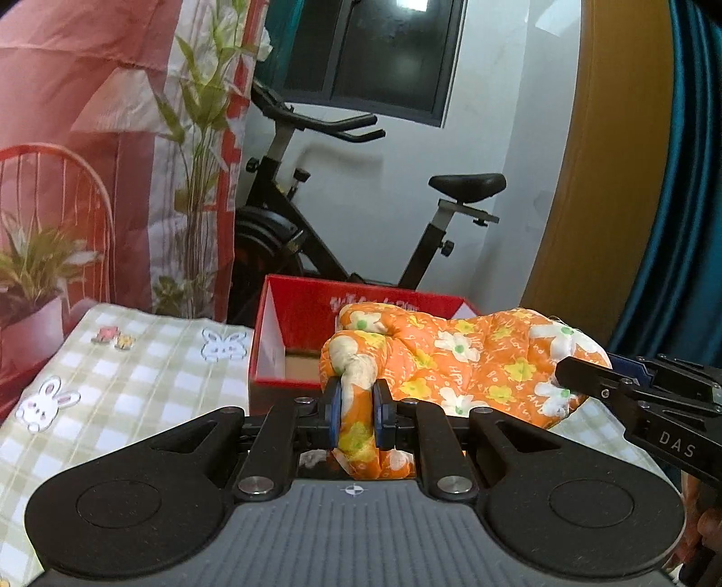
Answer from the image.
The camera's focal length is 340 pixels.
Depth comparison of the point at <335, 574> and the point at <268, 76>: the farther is the point at <268, 76>.
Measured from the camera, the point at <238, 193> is 44 inches away.
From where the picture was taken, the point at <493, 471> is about 3 inches away.
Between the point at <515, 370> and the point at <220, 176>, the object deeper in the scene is the point at <220, 176>.
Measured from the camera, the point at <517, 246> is 40 inches away.
